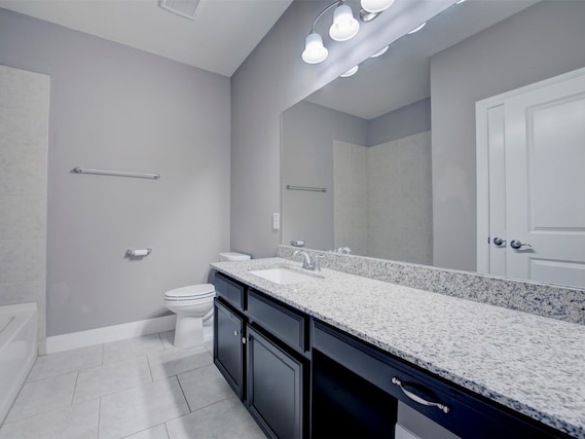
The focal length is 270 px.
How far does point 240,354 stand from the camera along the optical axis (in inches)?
55.4

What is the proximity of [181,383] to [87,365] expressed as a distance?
810 mm

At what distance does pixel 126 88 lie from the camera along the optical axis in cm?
241

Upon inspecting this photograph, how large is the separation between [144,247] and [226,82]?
1952 millimetres

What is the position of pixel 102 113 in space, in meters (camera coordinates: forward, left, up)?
(2.30, 1.66, 0.92)

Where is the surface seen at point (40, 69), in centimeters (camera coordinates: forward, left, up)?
(209, 199, 119)

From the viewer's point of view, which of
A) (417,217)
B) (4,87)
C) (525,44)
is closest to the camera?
(525,44)

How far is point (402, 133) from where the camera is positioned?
49.7 inches

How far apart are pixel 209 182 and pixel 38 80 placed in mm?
1502

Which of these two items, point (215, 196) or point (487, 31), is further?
point (215, 196)

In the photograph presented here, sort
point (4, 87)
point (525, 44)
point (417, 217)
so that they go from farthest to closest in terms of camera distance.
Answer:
point (4, 87)
point (417, 217)
point (525, 44)

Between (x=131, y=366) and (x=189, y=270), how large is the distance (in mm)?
953

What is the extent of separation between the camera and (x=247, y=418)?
1.42 metres

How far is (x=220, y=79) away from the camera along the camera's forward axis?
2902 millimetres

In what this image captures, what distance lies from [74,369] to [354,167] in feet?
7.77

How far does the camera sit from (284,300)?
1031 millimetres

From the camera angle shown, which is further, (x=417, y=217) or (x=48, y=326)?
(x=48, y=326)

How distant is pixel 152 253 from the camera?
2.51m

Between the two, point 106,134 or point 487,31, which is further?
point 106,134

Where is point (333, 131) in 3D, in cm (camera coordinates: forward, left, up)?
(168, -26, 56)

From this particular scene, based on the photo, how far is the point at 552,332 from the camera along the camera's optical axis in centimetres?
70

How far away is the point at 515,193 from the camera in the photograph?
872 mm

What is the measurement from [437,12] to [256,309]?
1.49 metres
